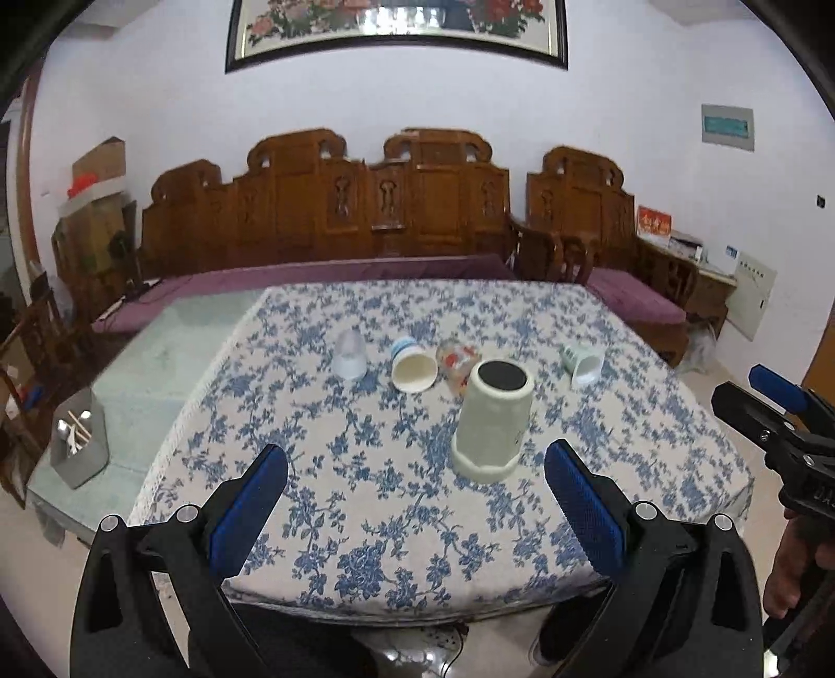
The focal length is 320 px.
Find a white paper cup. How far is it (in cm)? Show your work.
Position in the image: (413, 363)
Edges: (392, 364), (437, 364)
Apparent size = 437 - 392 = 45 px
Actual size ~ 7.0 cm
Distance = focal length * actual size / apparent size = 320 * 7.0 / 45 = 49.8 cm
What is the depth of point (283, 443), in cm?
40.9
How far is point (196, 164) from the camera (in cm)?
123.0
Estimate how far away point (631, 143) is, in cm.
126.7
